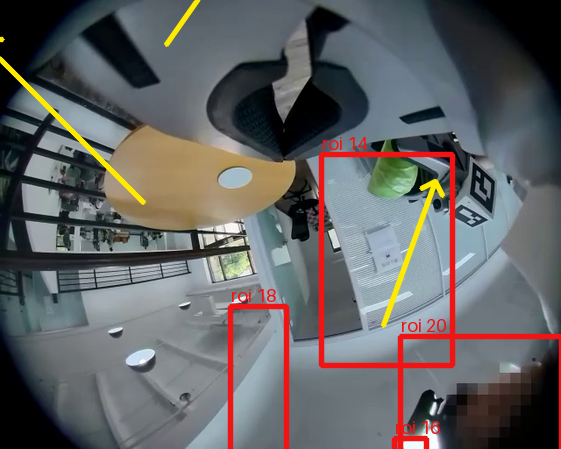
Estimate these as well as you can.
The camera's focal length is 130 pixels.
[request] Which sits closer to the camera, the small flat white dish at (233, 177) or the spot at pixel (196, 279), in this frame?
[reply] the small flat white dish at (233, 177)
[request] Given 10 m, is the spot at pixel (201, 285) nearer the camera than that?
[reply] yes
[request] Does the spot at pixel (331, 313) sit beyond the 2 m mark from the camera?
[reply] yes
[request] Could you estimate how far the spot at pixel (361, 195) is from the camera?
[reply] 1.28 m
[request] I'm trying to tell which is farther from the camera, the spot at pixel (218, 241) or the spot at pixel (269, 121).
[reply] the spot at pixel (218, 241)
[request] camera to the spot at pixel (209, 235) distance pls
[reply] 6.24 m
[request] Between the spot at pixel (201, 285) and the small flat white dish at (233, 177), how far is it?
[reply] 7.31 m
